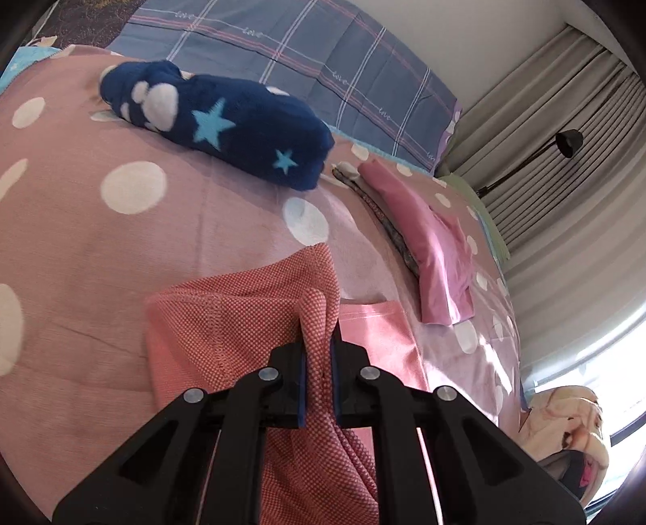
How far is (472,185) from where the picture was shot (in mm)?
1191

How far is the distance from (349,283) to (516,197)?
1.244 metres

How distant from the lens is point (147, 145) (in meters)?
0.208

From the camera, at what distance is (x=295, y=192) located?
30.6 cm

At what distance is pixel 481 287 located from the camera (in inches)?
23.42

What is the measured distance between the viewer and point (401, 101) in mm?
857

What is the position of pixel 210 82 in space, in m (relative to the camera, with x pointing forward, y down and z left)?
(0.205, -0.203, 0.123)

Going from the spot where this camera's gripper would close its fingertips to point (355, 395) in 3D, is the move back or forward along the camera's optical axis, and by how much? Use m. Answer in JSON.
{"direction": "back", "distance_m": 0.061}

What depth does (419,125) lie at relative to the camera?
0.953 m

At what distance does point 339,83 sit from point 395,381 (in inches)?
36.51

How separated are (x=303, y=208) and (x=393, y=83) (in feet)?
2.924

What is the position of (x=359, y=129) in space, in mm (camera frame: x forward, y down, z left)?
(834, -500, -144)

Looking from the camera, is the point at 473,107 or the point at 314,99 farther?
the point at 473,107

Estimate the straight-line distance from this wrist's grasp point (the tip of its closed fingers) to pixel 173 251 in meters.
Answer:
0.136

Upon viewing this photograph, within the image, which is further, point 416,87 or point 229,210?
point 416,87

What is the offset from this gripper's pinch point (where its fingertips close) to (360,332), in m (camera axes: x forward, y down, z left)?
(0.116, 0.037, -0.041)

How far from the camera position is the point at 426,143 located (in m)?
1.015

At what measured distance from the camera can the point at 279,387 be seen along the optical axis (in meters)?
0.073

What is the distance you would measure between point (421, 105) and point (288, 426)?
1231 mm

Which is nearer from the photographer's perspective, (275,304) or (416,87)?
(275,304)

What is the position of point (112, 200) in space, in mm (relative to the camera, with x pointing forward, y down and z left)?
(157, -54, 183)

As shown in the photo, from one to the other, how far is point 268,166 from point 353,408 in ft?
0.797

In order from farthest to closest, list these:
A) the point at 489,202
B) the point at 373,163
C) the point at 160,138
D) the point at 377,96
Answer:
the point at 489,202 > the point at 377,96 > the point at 373,163 > the point at 160,138

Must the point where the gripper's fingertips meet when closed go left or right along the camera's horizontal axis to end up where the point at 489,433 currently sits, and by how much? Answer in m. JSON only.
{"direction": "right", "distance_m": 0.047}

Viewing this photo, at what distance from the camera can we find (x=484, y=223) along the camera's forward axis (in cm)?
89.3

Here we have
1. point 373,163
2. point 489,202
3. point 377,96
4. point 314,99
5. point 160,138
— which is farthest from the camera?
point 489,202

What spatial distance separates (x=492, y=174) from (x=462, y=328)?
1179mm
